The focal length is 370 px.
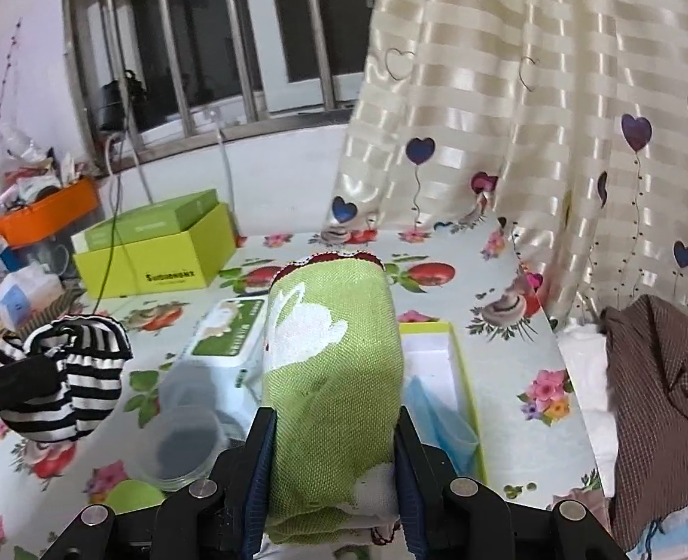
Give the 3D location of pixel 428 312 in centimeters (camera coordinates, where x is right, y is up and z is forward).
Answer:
(9.9, -3.6, 42.1)

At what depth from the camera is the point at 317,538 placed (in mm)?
94

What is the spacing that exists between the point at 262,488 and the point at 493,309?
0.365m

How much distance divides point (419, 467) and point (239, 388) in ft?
0.681

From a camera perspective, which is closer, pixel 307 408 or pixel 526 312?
pixel 307 408

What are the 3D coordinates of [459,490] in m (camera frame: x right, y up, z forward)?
(0.027, -0.047, 0.071)

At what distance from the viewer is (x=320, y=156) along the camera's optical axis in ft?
1.971

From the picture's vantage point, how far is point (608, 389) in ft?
1.424

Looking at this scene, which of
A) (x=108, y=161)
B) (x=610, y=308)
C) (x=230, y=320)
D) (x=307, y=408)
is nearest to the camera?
(x=307, y=408)

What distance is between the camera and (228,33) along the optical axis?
609mm

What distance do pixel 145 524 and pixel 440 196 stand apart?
577mm

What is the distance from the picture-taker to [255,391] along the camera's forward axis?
26.9 centimetres

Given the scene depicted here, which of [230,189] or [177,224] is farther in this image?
[230,189]

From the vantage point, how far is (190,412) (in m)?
0.237

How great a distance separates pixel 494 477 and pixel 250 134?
619 millimetres

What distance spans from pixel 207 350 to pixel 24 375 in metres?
0.184

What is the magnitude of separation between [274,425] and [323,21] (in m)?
0.612

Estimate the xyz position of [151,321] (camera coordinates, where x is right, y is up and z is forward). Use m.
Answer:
(-0.275, -0.054, 0.473)

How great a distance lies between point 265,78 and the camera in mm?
618

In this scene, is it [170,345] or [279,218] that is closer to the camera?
[170,345]

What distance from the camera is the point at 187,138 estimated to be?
63.1 centimetres

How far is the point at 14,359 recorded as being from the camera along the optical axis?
117 millimetres

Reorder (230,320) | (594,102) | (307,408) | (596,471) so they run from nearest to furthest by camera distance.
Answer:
(307,408), (596,471), (230,320), (594,102)
